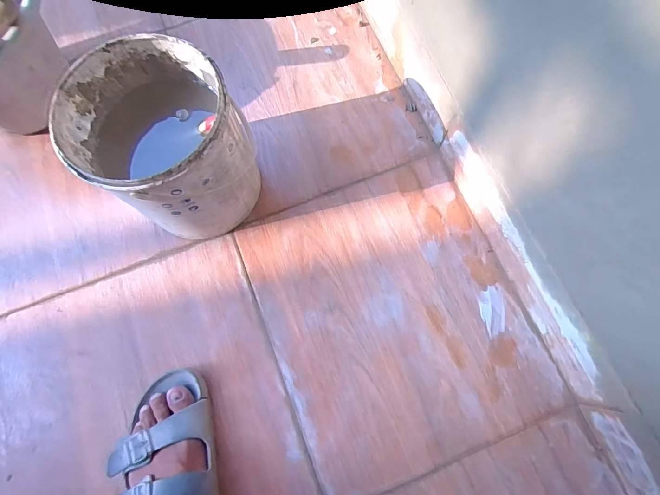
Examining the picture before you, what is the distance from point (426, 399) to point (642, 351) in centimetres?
23.4

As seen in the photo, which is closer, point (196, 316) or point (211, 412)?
point (211, 412)

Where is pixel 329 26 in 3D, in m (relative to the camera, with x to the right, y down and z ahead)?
(-0.001, -0.378, 0.613)

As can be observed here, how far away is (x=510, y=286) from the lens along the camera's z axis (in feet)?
1.64

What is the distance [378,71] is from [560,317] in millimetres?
451

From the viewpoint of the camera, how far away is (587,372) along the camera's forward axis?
42.2 cm

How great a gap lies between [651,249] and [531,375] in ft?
0.82

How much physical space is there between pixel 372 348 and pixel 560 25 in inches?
15.40

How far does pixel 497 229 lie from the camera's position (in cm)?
48.6

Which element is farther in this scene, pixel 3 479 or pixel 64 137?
pixel 3 479

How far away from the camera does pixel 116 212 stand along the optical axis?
0.54 meters

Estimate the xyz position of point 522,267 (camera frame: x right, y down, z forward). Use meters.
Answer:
(0.249, 0.026, 0.463)

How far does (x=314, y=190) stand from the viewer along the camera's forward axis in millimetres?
544

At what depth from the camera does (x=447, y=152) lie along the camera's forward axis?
534 millimetres

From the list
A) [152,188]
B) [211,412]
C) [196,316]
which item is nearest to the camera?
[152,188]

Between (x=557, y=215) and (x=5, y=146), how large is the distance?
802 millimetres

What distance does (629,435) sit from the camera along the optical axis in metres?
0.40

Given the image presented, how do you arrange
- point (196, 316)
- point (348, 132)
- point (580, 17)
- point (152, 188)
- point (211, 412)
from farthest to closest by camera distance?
point (348, 132), point (196, 316), point (211, 412), point (152, 188), point (580, 17)

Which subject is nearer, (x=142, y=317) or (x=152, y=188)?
(x=152, y=188)

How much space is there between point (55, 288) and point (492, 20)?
0.64m

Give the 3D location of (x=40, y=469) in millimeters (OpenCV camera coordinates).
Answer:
(-373, 287, 462)

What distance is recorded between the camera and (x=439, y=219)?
52.7cm

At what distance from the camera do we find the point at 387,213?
20.86 inches
